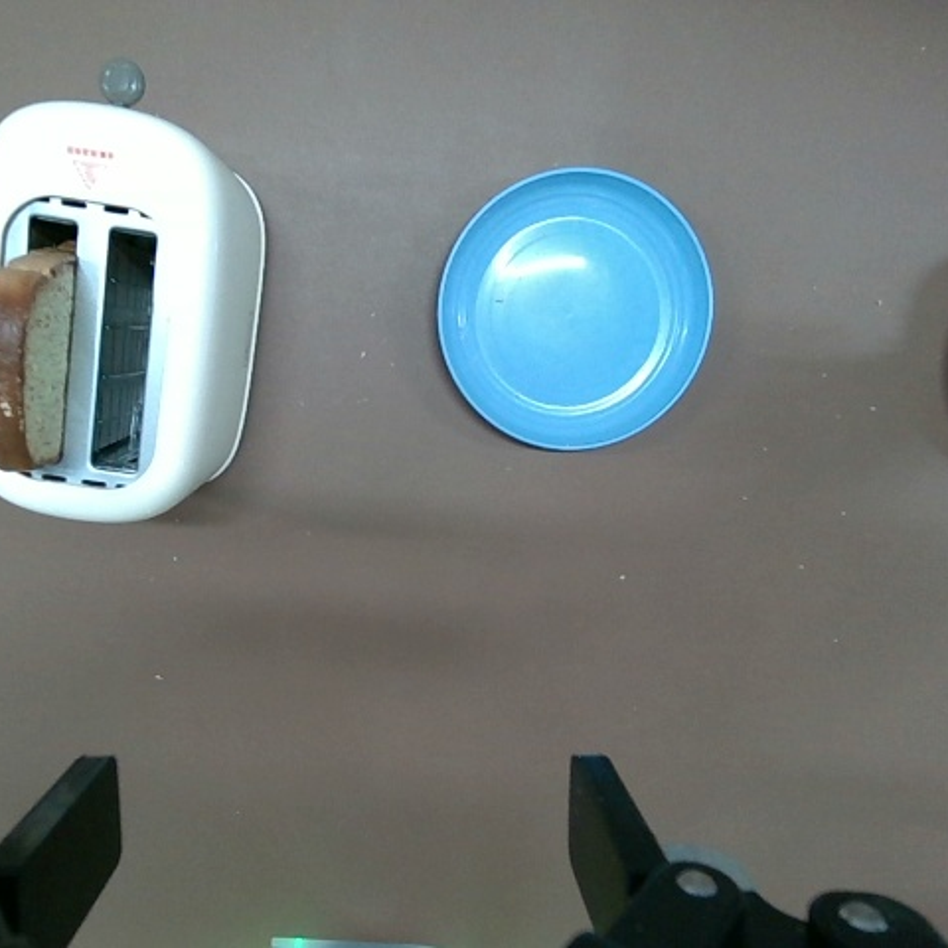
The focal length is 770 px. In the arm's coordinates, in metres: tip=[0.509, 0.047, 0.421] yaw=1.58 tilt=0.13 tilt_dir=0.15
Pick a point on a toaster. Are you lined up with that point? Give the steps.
Toaster: at (166, 228)
Spot straight below the gripper: (371, 443)
Offset right in the picture: about -0.100 m
Offset up in the picture: about 0.143 m
Picture right, in the arm's axes = (cos(yaw), sin(yaw)) = (cos(1.58), sin(1.58)) = (-0.009, 1.000)
Picture up, in the arm's axes = (-sin(yaw), cos(yaw)) = (-1.000, -0.009)
Move = offset right * picture right + offset up * picture up = -0.100 * (-0.009, 1.000) + 0.143 * (-1.000, -0.009) = (-0.142, -0.101) m
Goal = tip + move = (0.509, 0.047) + (-0.142, -0.101) = (0.367, -0.054) m
Distance to move = sqrt((-0.142)^2 + (-0.101)^2) = 0.174 m
Lined up (within 0.02 m)? 0.174 >= 0.02, so no
